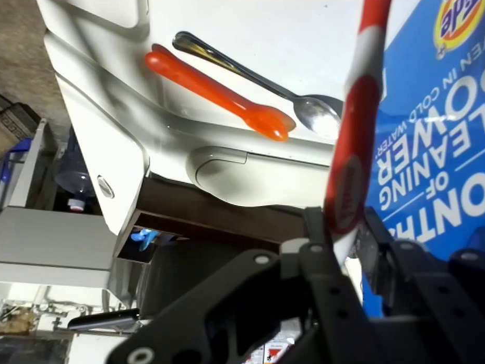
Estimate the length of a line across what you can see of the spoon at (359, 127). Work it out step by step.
Actual span ≈ 1.2 cm
Opposite edges: (341, 125), (374, 130)
Span in pixels = sqrt((374 - 341)^2 + (130 - 125)^2) = 33 px
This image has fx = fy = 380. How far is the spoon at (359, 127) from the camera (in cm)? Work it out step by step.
Depth = focal length * actual span / span in pixels = 380 * 1.2 / 33 = 13.8 cm
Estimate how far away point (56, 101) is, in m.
1.814
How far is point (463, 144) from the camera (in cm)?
19.0
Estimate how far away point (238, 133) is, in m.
0.431
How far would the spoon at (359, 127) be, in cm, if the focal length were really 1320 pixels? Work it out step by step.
Depth = focal length * actual span / span in pixels = 1320 * 1.2 / 33 = 48.0 cm
